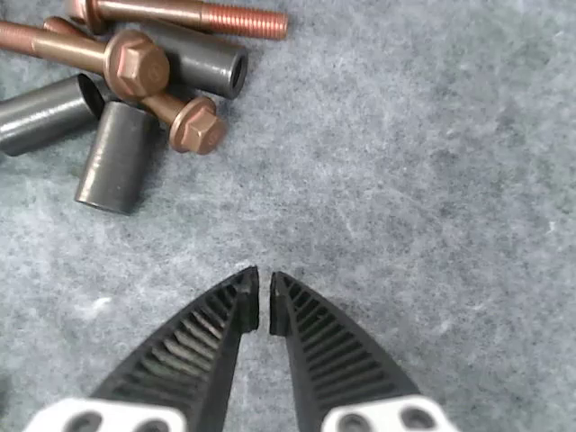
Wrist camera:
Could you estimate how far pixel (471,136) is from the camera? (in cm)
Approx. 14.3 centimetres
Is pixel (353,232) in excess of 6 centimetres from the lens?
Yes
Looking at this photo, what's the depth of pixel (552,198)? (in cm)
Approx. 13.9 centimetres
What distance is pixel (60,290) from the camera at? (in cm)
Approx. 14.1 centimetres
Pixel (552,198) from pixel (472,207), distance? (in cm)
Approx. 2.7 centimetres
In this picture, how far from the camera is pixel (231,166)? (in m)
Approx. 0.145 metres
